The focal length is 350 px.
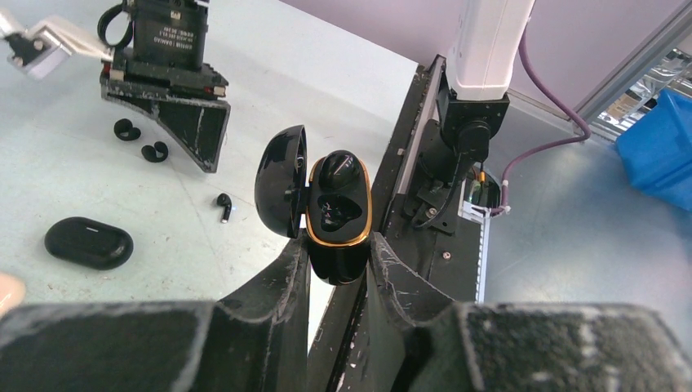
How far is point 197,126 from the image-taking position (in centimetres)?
32.8

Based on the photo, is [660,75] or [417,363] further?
[660,75]

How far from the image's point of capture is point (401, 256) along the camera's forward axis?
1.300 ft

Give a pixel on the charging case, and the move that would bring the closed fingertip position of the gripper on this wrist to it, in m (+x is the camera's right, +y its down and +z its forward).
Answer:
(337,214), offset (-0.001, -0.012, -0.027)

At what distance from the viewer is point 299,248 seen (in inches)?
4.76

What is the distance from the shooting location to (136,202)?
34.9 centimetres

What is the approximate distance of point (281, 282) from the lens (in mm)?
91

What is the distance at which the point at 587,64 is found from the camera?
62.0 cm

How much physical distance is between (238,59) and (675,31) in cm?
67.2

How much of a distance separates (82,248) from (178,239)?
0.075 metres

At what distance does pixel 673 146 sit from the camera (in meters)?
0.548

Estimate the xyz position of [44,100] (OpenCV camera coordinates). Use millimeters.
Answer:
(-338, -107, 386)

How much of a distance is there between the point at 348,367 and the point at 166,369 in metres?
0.314

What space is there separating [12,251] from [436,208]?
0.417m

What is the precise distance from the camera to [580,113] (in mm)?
669

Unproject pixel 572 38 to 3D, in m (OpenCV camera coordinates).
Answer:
(0.385, -0.272, 0.598)

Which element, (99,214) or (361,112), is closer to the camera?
(99,214)

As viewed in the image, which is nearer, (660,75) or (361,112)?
(361,112)
